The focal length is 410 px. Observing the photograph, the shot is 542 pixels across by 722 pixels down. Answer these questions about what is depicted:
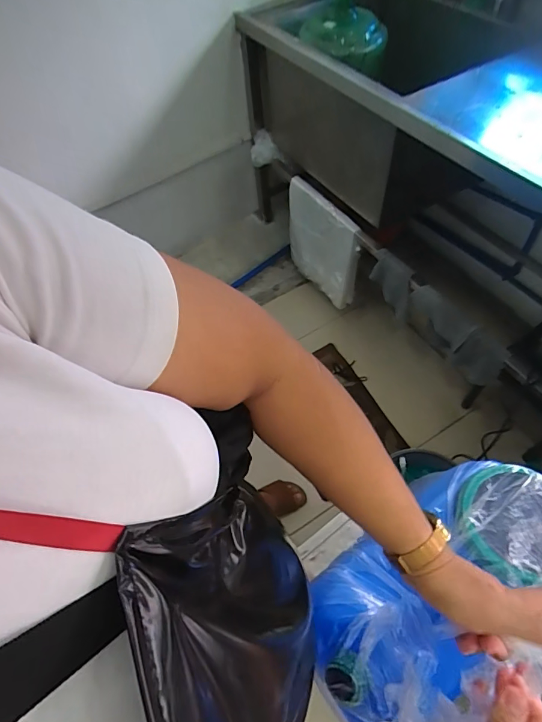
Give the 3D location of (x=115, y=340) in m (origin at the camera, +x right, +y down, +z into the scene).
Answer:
(-0.074, -0.010, 0.196)

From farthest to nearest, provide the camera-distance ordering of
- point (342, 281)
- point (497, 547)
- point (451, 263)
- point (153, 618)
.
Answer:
point (451, 263) → point (342, 281) → point (497, 547) → point (153, 618)

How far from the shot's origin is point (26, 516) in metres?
0.141

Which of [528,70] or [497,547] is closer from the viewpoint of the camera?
[497,547]

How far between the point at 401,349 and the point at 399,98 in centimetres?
90.0

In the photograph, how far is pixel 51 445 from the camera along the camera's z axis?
153 millimetres

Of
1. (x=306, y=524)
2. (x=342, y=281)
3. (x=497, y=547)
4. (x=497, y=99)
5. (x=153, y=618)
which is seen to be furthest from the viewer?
(x=342, y=281)

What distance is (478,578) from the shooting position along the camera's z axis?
1.072 ft

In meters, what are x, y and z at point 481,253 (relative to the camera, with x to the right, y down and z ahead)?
(0.799, -0.410, 1.569)

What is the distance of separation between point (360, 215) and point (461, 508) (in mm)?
1036

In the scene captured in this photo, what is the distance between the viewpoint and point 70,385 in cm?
16.3

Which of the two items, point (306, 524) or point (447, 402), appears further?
point (447, 402)

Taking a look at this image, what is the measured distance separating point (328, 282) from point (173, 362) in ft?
4.295

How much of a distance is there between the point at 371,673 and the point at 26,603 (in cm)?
35.3

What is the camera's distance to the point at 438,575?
1.092ft

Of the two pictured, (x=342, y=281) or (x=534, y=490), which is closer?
(x=534, y=490)

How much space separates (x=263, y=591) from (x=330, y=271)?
4.183 ft

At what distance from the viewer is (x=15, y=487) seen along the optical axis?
141 millimetres

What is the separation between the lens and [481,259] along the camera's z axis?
1.583 meters

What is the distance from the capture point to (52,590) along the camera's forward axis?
0.147m

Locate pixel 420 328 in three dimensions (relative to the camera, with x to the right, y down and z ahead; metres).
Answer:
(0.472, -0.102, 1.304)

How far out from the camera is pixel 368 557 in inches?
19.35

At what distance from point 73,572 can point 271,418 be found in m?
0.181
